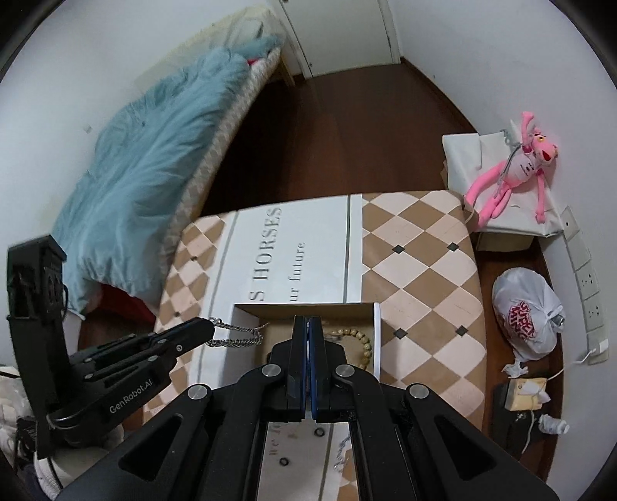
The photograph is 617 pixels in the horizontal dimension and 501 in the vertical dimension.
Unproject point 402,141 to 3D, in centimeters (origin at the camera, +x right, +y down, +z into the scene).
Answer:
(48.6, -61.3, 102.6)

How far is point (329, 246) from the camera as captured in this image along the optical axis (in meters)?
0.365

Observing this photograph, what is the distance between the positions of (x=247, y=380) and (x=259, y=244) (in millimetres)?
351

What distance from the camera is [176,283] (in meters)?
0.439

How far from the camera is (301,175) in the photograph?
1.119 m

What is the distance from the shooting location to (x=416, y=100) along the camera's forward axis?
1.162m

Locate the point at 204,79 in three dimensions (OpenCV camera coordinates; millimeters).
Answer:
(-541, -965, 891)

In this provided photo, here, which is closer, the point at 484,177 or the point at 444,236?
the point at 444,236

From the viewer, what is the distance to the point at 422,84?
1.248m

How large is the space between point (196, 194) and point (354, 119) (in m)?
1.076

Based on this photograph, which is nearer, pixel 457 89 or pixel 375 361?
pixel 375 361

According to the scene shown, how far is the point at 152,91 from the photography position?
3.956 feet

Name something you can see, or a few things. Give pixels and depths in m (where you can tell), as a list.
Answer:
- silver chain (235, 335)
- open cardboard box (376, 335): 0.218 m

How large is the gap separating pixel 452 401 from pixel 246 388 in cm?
27.6

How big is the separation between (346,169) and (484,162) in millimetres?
623

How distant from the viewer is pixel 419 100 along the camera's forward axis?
1156mm

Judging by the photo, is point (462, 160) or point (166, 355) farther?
point (462, 160)

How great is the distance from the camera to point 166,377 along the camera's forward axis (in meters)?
0.111
